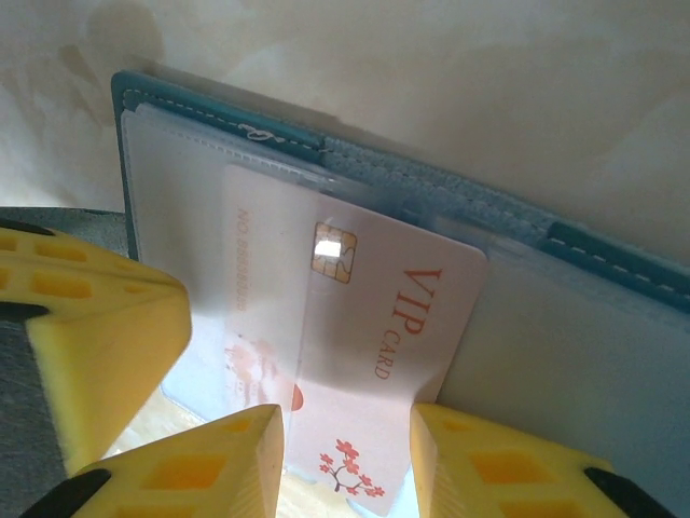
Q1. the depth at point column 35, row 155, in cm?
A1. The depth is 13.8 cm.

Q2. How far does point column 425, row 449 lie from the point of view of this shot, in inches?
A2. It's about 3.1 in away.

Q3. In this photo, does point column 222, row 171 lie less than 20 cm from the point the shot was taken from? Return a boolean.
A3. true

